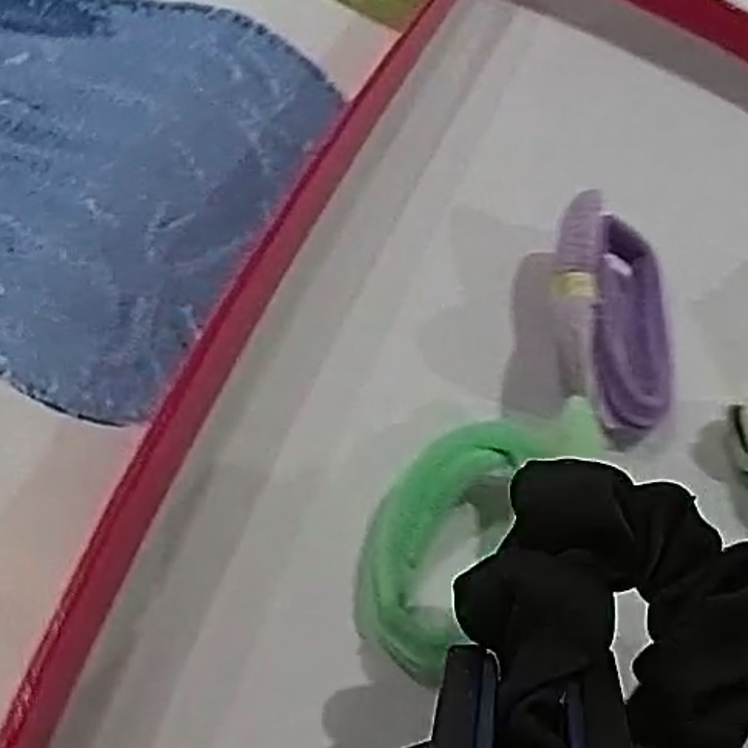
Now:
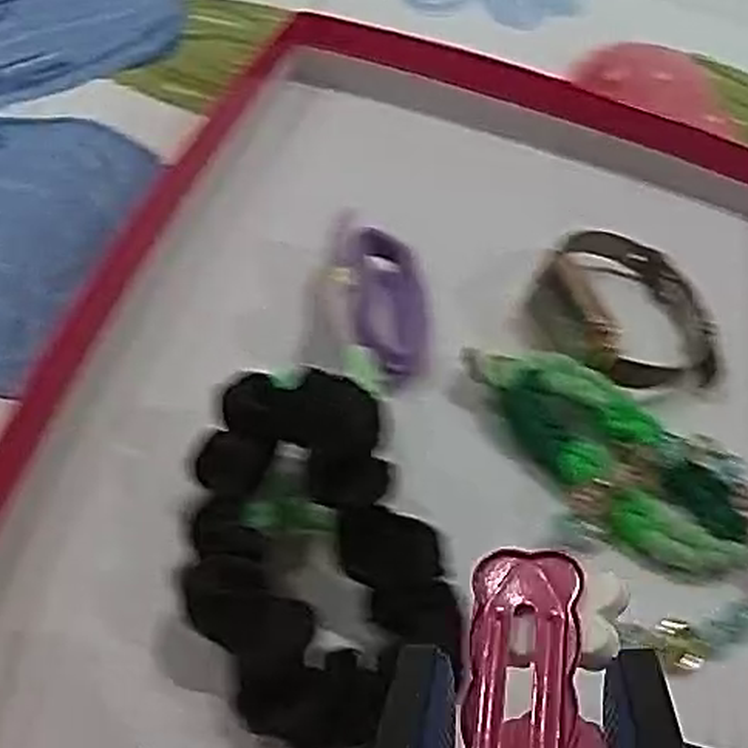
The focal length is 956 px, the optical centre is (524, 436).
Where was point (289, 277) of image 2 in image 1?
[494, 267]
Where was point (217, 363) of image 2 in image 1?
[398, 389]
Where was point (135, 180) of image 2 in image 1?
[294, 104]
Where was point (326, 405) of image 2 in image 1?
[607, 518]
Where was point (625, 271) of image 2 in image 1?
out of view
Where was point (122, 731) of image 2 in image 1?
out of view
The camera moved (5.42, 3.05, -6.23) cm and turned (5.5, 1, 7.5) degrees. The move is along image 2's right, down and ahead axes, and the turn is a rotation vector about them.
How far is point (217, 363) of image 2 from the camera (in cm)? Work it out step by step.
Same point in image 1: (398, 389)
Lens distortion: too large to triangulate
Depth by eye ~ 24.0 cm
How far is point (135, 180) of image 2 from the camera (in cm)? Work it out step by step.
Same point in image 1: (294, 104)
Lens distortion: too large to triangulate
Depth by eye ~ 25.7 cm
